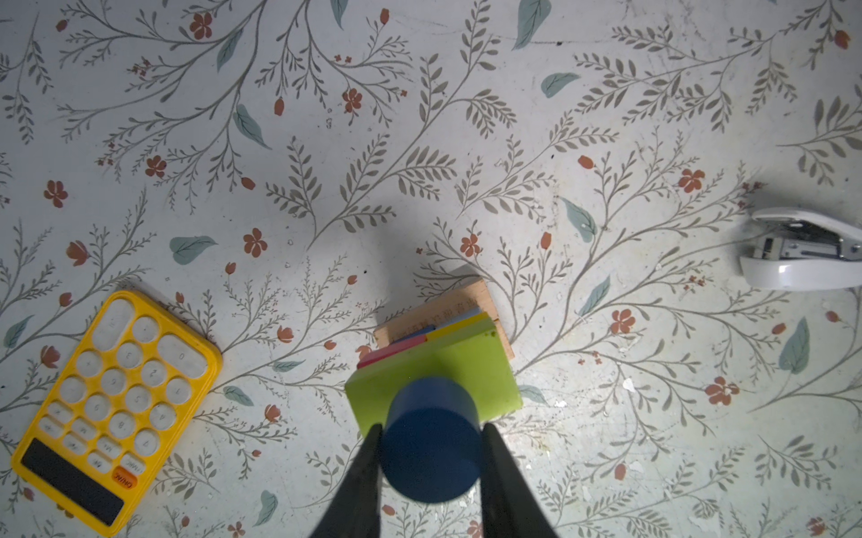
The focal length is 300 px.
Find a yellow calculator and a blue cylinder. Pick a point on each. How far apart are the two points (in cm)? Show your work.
Yellow calculator: at (136, 379), depth ~ 20.1 cm
Blue cylinder: at (432, 438), depth ~ 8.5 cm
Gap across the image ~ 19.8 cm
Depth gap = 20.1 - 8.5 = 11.6 cm
Straight-line distance = sqrt(gap across the image**2 + depth gap**2) = sqrt(19.8**2 + 11.6**2) = 22.9 cm
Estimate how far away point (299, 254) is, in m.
0.201
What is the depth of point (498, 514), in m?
0.071
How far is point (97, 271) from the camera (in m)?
0.209
